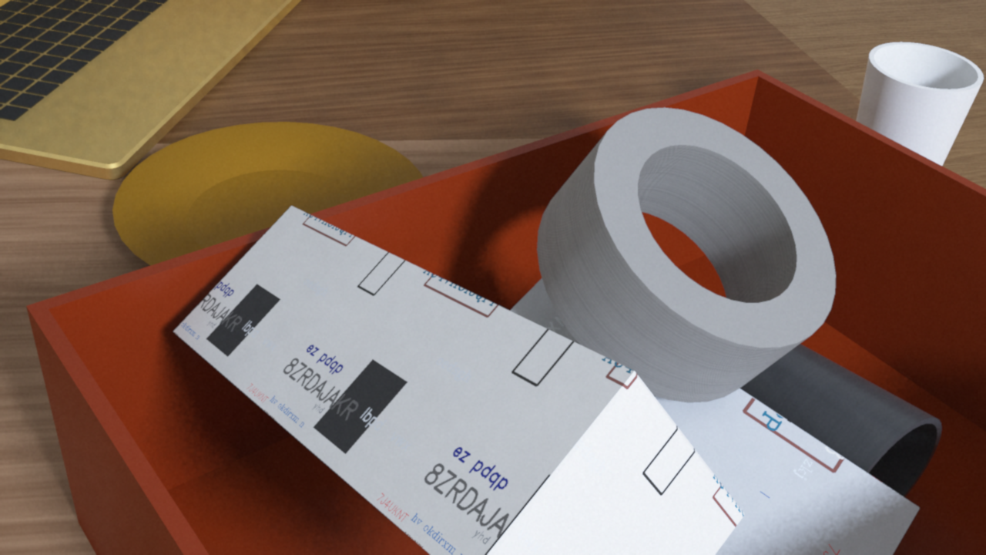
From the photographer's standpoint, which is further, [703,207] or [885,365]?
[885,365]

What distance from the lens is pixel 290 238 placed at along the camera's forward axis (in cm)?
41.9

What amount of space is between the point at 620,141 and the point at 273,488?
0.719ft

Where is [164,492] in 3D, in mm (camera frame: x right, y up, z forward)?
(-101, -66, 334)

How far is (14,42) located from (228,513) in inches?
19.39

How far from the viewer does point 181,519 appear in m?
0.326

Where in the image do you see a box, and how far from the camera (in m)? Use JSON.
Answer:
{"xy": [454, 405], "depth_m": 0.305}

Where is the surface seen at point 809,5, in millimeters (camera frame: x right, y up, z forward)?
(979, 841, 3356)

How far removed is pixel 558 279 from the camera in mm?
434

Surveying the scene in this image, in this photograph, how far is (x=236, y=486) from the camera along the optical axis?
0.490 metres

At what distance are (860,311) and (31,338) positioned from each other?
44.2cm

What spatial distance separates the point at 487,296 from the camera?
1.816ft

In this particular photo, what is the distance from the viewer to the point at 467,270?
534 millimetres

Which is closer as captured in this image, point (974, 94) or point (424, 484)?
point (424, 484)

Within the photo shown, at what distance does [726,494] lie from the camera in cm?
31.0

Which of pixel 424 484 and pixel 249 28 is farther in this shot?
pixel 249 28

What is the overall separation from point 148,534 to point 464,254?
0.222m

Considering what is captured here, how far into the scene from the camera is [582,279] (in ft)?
1.382
